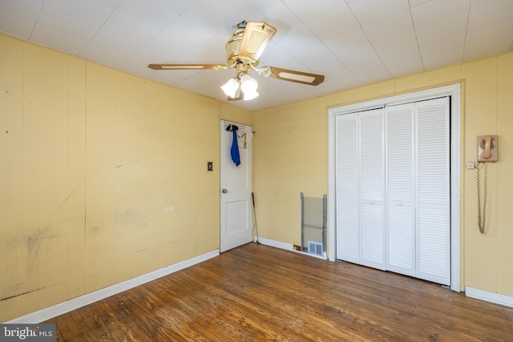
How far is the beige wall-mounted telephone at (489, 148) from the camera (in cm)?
223.8
